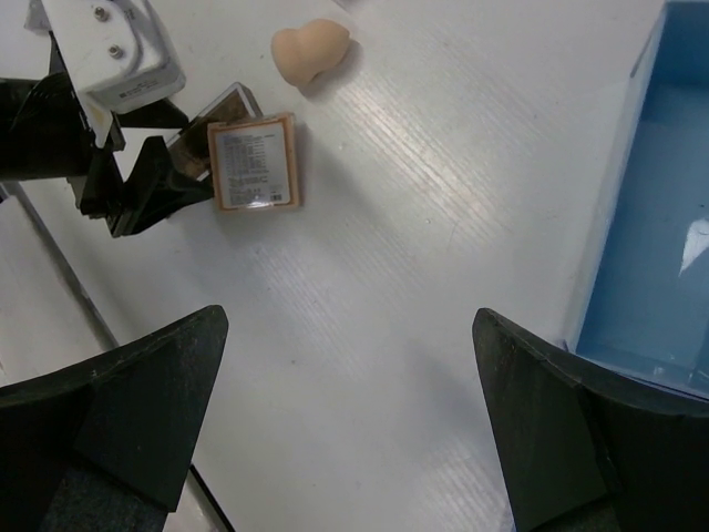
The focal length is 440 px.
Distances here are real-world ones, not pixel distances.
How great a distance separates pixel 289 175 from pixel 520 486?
263 mm

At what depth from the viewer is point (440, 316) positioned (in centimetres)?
29.3

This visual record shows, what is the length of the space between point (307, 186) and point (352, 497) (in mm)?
231

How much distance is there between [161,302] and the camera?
0.384 m

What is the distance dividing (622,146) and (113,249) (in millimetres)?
415

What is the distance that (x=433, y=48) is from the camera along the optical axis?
0.979ft

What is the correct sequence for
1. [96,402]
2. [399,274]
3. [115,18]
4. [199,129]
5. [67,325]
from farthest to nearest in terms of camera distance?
[67,325] > [199,129] > [399,274] > [115,18] > [96,402]

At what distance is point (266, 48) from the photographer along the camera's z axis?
1.143 ft

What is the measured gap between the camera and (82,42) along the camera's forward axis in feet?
0.673

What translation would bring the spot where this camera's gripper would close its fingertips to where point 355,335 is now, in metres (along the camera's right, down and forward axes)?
(-0.001, 0.033, 0.167)

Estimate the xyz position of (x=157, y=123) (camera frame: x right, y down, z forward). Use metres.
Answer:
(-0.167, -0.112, 0.348)

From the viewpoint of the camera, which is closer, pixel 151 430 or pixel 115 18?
pixel 151 430

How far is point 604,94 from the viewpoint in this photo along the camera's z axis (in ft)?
0.852

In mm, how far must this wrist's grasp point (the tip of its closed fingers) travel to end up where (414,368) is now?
164

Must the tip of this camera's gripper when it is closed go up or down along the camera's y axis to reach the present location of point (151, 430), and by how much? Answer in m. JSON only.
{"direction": "down", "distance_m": 0.019}

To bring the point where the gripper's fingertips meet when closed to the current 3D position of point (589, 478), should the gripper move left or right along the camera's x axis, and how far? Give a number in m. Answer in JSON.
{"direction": "right", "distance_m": 0.044}

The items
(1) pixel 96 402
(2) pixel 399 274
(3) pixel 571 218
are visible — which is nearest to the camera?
(1) pixel 96 402

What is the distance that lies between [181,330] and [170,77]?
0.163 metres

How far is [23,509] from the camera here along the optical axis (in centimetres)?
6.6

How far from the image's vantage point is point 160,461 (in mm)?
104

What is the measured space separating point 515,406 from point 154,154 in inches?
9.13

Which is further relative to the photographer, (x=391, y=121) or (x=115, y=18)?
(x=391, y=121)

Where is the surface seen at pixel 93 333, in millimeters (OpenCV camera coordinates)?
(-257, 67, 408)

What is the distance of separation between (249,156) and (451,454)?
25.6 cm

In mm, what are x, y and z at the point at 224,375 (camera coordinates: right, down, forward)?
(-115, 92, 357)

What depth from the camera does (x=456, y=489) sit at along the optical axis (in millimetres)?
287

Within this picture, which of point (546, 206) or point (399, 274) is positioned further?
point (399, 274)
